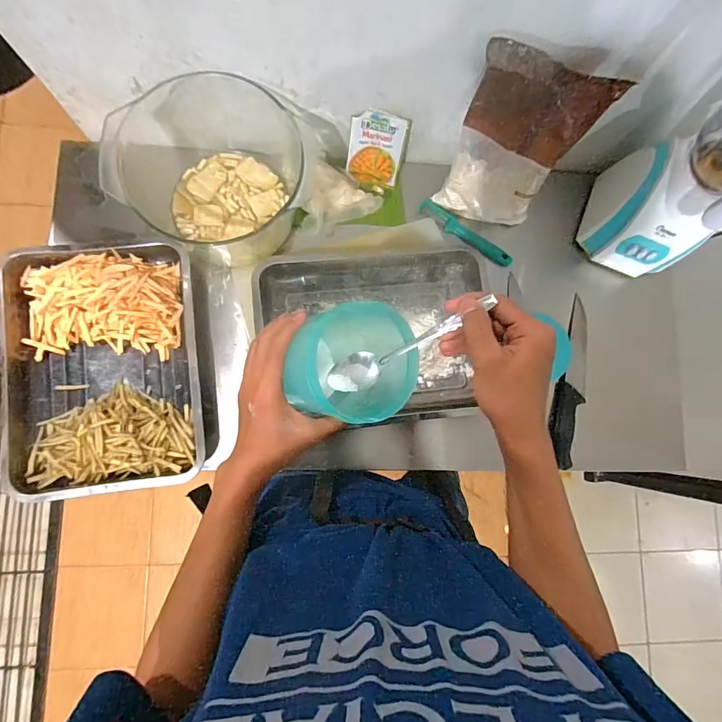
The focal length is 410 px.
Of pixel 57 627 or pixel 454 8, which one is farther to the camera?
pixel 57 627

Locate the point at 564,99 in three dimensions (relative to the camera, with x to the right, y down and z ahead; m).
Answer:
(0.235, -0.303, 0.486)

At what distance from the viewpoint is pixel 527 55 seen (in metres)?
0.454

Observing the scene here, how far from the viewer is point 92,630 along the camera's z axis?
3.897 ft

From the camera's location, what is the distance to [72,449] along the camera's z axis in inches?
21.12

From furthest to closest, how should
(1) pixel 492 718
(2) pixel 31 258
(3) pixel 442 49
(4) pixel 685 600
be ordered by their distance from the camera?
(4) pixel 685 600, (2) pixel 31 258, (3) pixel 442 49, (1) pixel 492 718

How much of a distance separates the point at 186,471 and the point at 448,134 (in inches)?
24.37

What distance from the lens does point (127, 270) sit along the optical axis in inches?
22.79

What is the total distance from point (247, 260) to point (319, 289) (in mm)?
114

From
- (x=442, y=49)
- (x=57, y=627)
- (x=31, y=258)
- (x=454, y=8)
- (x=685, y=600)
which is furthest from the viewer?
(x=685, y=600)

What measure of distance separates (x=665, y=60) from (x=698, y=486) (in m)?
0.947

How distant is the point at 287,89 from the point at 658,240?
21.82 inches

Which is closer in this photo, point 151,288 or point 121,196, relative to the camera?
point 121,196

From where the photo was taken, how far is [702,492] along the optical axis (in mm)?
984

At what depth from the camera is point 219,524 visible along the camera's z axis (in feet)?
1.254

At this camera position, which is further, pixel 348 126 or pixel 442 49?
pixel 348 126

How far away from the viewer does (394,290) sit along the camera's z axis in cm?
64.3

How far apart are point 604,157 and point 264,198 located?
525 mm

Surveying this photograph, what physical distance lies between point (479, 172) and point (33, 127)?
1.566 metres

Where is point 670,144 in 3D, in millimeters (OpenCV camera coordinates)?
(404, -283, 546)

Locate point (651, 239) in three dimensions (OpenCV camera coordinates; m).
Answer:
(0.416, -0.174, 0.594)

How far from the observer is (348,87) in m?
0.543

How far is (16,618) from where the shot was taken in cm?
122.6
